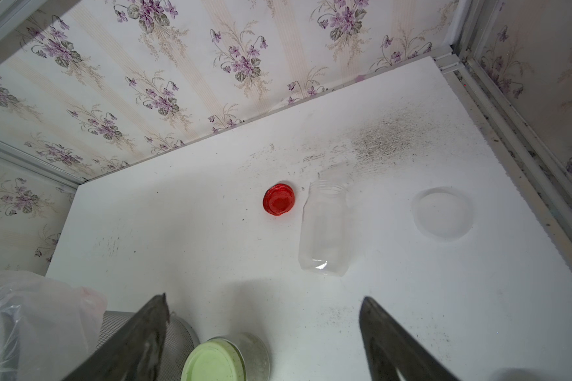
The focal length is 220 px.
Sweeping a ruler's edge top-to-bottom across the picture, which object does it meet first, the red lid @ <279, 199> or the pale green lid @ <214, 362>?
The red lid
Switching sharp focus from the pale green lid @ <214, 362> to the red lid @ <279, 199>, should the focus distance move farther or nearer?
Farther
Is the claim 'the pale green lid @ <214, 362> is nearer the camera than the red lid @ <279, 199>' true?
Yes
Would a line sliding down from the top of the photo reach the pale green lid @ <214, 362> before the red lid @ <279, 199>?
No
